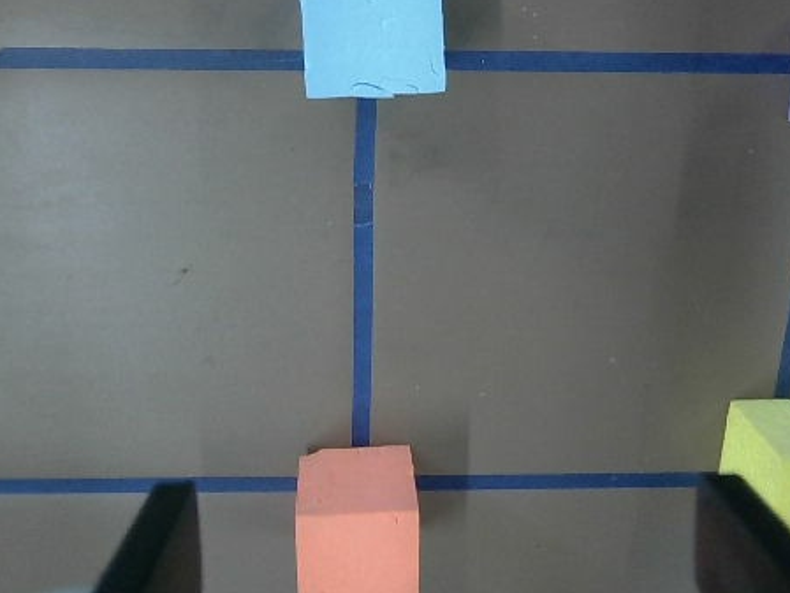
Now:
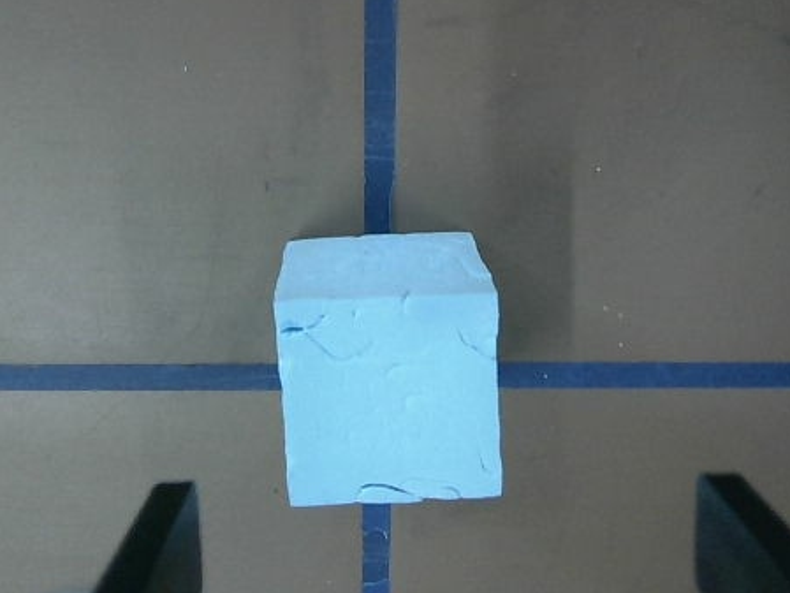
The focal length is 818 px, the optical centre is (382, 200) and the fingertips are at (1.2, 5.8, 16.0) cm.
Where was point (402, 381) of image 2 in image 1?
[380, 7]
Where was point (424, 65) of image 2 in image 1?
out of view
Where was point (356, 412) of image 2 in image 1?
[350, 30]
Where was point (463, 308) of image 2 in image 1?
out of view
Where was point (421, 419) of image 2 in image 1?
[392, 35]
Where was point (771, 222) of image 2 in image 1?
out of view
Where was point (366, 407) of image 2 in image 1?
[357, 26]
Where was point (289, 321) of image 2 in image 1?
out of view
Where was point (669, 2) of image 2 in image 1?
out of view
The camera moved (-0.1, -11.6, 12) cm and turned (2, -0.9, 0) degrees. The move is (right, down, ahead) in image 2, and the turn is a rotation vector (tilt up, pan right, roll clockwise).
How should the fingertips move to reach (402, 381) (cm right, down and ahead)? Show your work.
Same point in image 1: (380, 7)
Lens distortion: small
With the camera's turn undone = (380, 7) rotated by (-2, 0.9, 0) degrees = (393, 37)
Parallax in y = 37 − 381 = -344 px
Pixels from centre = 37 − 200 = -163 px
Depth = (focal length × move down − pixels from centre × move ahead) / parallax = (818 × (-11.6) − (-163) × 12) / (-344) = (-9488.8 − (-1956)) / (-344) = -7532.8 / (-344) = 21.9 cm
Right of the camera = (x − centre x) × depth / focal length = (402 − 382) × 21.9 / 818 = 0.5 cm
Down from the camera = (y − centre y) × depth / focal length = (381 − 200) × 21.9 / 818 = 4.8 cm
Offset = (right, down, depth) − fingertips = (0.5, 4.8, 21.9) − (1.2, 5.8, 16.0) = (-0.7, -1.0, 5.9) cm
Between the fingers? no
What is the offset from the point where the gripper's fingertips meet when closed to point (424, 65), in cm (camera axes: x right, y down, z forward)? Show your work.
Same point in image 1: out of view, so can't triangulate
Depth ≈ 25.6 cm
Right of the camera = (x − centre x) × depth / focal length = (424 − 382) × 25.6 / 818 = 1.3 cm
Down from the camera = (y − centre y) × depth / focal length = (65 − 200) × 25.6 / 818 = -4.2 cm
Offset = (right, down, depth) − fingertips = (1.3, -4.2, 25.6) − (1.2, 5.8, 16.0) = (0.1, -10.0, 9.6) cm
Between the fingers? no
